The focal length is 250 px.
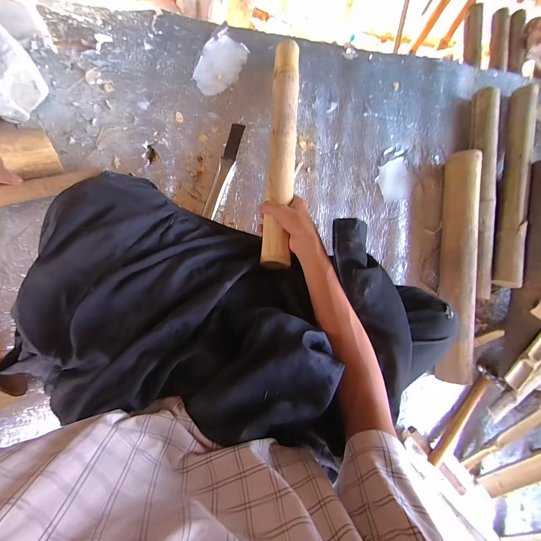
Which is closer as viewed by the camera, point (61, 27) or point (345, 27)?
point (61, 27)

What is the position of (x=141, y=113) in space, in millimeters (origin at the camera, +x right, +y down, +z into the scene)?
(-298, -363, 586)

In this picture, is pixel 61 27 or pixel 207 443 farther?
pixel 61 27

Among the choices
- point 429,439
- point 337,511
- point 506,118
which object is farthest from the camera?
point 506,118

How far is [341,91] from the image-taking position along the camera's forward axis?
634mm

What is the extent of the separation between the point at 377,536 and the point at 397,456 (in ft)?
0.271

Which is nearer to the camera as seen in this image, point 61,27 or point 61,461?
point 61,461

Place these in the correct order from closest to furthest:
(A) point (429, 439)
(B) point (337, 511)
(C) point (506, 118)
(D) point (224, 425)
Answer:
(B) point (337, 511) → (D) point (224, 425) → (A) point (429, 439) → (C) point (506, 118)

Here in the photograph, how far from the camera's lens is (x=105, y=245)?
1.363 ft

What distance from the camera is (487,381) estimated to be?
1.961 ft

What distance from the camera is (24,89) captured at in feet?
1.672

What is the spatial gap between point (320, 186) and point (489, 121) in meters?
0.420

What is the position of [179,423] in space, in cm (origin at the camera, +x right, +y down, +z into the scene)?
(-12.0, 20.2, 33.3)

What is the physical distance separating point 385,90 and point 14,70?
0.798 meters

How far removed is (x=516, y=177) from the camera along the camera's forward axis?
0.588 metres

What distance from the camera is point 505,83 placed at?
66.5 cm

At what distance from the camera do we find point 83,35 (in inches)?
22.86

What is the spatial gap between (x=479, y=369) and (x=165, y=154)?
0.901 meters

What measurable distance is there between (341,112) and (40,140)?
65.1 centimetres

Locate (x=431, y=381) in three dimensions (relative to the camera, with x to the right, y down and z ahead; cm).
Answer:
(36.9, 25.4, 58.0)

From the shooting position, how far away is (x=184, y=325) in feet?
1.255

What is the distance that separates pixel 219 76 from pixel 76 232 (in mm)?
492

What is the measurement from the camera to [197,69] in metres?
0.608
